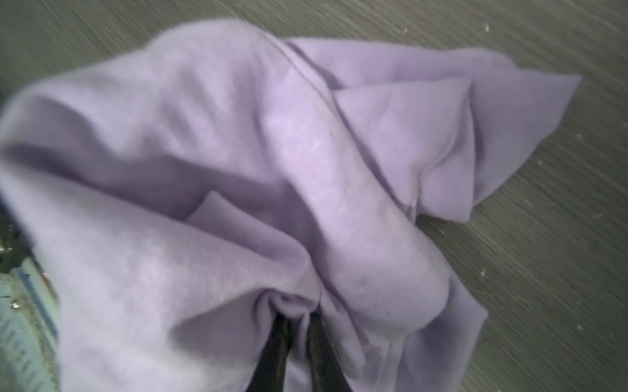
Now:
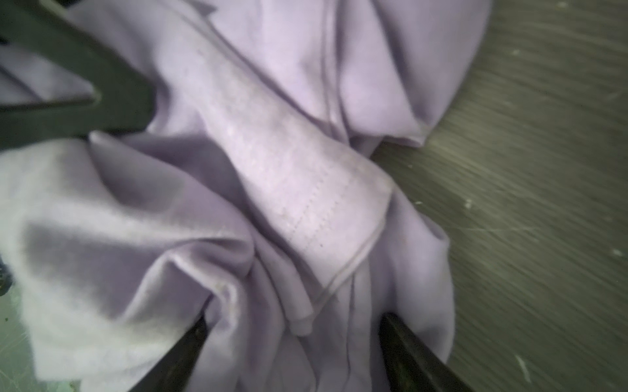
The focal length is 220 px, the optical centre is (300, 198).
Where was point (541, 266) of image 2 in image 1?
[528, 329]
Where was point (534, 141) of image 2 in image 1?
[540, 235]
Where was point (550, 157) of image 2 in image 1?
[549, 250]
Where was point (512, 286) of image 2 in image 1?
[505, 341]
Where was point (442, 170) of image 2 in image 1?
[468, 241]
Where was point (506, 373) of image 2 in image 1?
out of view
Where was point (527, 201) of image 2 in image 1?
[527, 279]
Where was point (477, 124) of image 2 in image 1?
[501, 211]
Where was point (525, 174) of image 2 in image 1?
[529, 258]
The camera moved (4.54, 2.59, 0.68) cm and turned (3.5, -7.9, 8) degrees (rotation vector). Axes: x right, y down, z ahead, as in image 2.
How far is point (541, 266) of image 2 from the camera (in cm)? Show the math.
Same point in image 1: (528, 329)
Lens distortion: small, but non-square pixels can throw off triangulation
Depth by eye ≈ 8.2 cm
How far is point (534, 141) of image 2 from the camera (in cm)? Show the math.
Same point in image 1: (540, 235)
Lens distortion: small
With the camera's turn undone = (540, 235) rotated by (-3.5, 7.9, -8) degrees = (626, 214)
Shift in x = 626 - 534 = 92 px
Pixels from centre = 626 - 300 = 326 px
Depth = (focal length * move right - pixels from centre * move ahead) / shift = (220 * 4.54 - 326 * 0.68) / 92 = (998.8 - 221.68) / 92 = 777.12 / 92 = 8.4 cm
